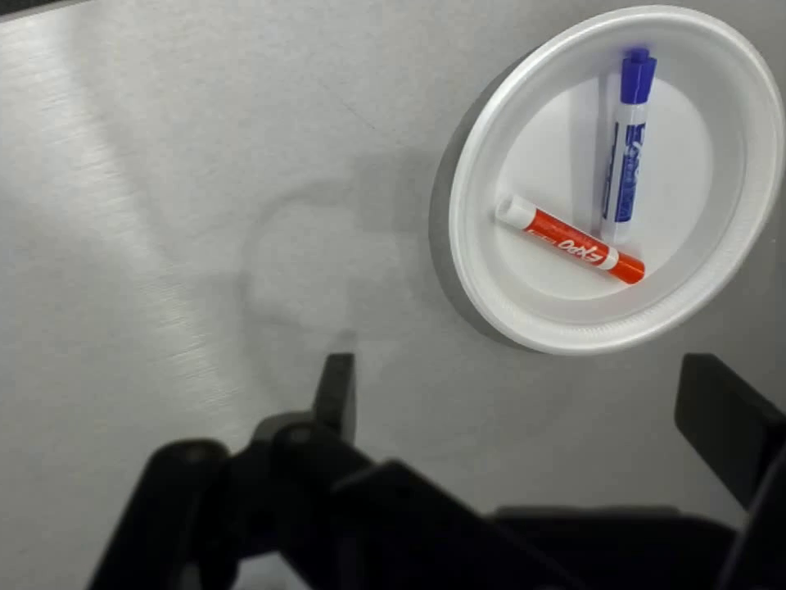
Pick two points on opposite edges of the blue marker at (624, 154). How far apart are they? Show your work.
Real span ≈ 12.2 cm
Edges: (611, 243), (641, 48)
Span in pixels = √((641 − 611)² + (243 − 48)²) = 197 px
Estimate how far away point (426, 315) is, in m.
0.417
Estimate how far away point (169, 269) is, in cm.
36.2
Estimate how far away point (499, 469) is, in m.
0.499
